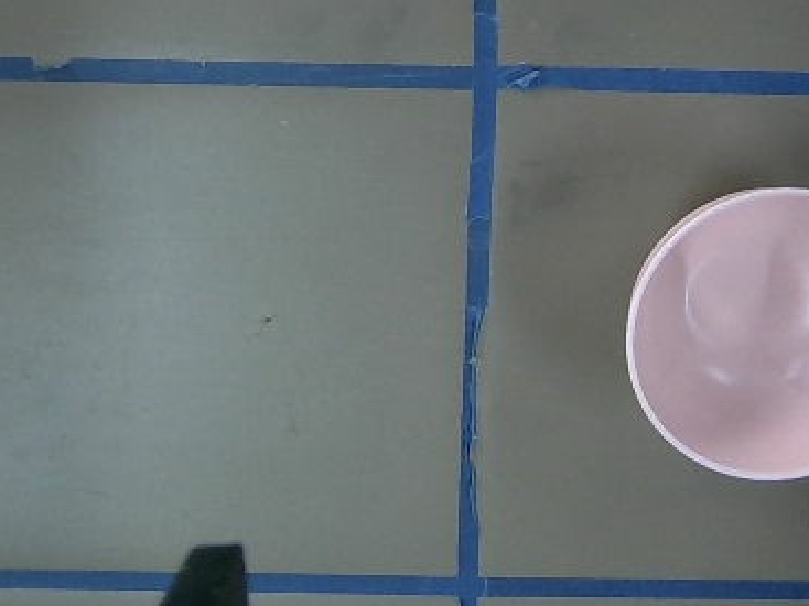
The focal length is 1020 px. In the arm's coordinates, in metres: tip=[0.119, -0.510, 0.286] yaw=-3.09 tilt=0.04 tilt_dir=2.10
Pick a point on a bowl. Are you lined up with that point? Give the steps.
Bowl: at (777, 344)
Going straight down, the gripper lands at: (497, 237)
Gap right in the picture ≈ 0.123 m
Gap up in the picture ≈ -0.051 m
Picture right, in the arm's axes = (cos(yaw), sin(yaw)) = (cos(-3.09), sin(-3.09)) = (-0.999, -0.052)
Picture up, in the arm's axes = (-sin(yaw), cos(yaw)) = (0.052, -0.999)
Move = gap right * picture right + gap up * picture up = 0.123 * (-0.999, -0.052) + (-0.051) * (0.052, -0.999) = (-0.126, 0.045) m
Target = tip + move = (0.119, -0.510) + (-0.126, 0.045) = (-0.007, -0.465) m
Distance to move = sqrt((-0.126)^2 + 0.045^2) = 0.134 m
Lined up (within 0.02 m)? 0.134 >= 0.02, so no
